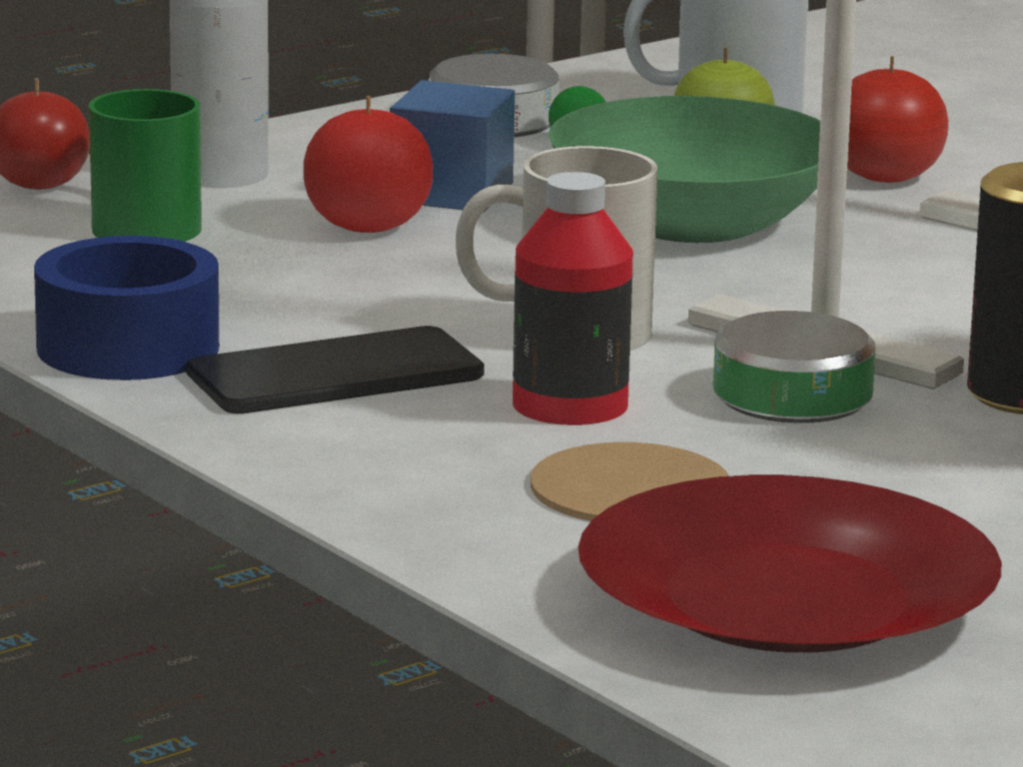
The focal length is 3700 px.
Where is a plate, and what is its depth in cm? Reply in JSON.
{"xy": [789, 560], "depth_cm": 175.4}
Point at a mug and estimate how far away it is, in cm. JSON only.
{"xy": [146, 164], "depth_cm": 216.1}
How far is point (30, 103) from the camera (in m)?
2.253
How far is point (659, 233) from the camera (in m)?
2.192
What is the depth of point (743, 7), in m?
2.383
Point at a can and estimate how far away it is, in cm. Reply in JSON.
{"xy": [793, 367], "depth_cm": 191.9}
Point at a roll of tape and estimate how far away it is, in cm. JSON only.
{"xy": [126, 307], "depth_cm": 195.8}
